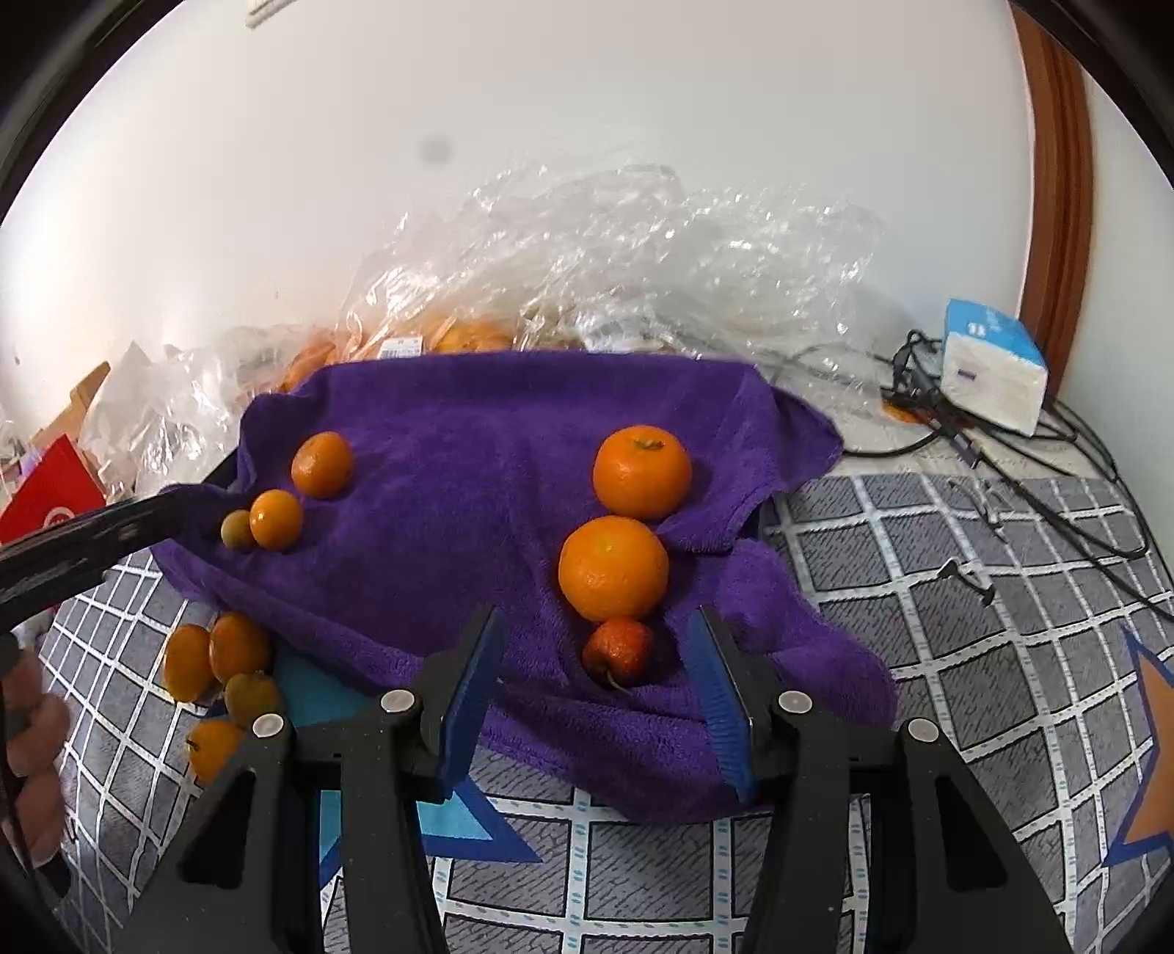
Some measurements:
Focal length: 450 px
viewer distance to the small red fruit at column 618, row 650 (centimeters): 13.2
required jaw opening for the small red fruit at column 618, row 650 (centimeters): 2.0
the grey checked cloth/the greenish round fruit at column 237, row 529 farther from lens: greenish round fruit
distance from camera to the purple towel (centimeters): 24.9
measured distance the grey checked cloth at column 954, row 661 to the greenish round fruit at column 237, row 529 (centimeters): 35.2
